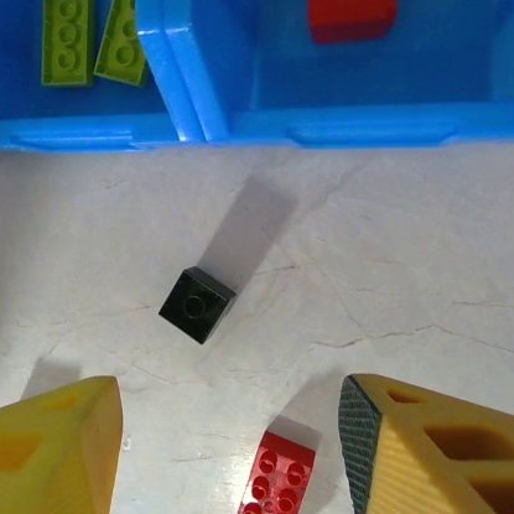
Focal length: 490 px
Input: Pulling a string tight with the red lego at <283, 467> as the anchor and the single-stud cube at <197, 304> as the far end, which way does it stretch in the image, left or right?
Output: left
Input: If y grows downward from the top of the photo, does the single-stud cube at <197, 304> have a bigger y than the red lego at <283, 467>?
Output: no
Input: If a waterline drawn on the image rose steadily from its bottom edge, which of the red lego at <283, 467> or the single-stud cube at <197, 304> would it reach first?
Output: the red lego
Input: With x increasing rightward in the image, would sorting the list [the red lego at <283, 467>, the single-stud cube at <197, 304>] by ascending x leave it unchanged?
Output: no
